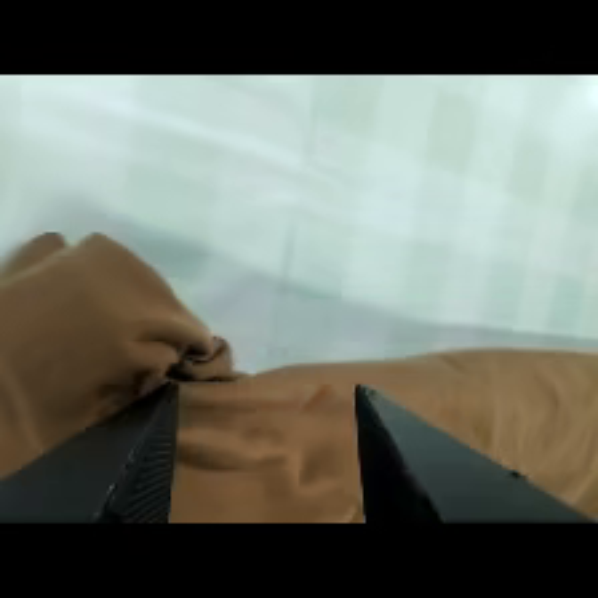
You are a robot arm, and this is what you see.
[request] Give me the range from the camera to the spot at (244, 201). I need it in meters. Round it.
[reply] 0.27
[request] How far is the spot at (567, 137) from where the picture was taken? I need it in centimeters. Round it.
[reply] 42
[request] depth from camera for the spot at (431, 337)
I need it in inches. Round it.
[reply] 14
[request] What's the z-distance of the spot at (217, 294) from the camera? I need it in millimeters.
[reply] 274
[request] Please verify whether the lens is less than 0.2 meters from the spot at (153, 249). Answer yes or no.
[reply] no
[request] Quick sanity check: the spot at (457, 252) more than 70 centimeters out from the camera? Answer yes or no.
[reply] no
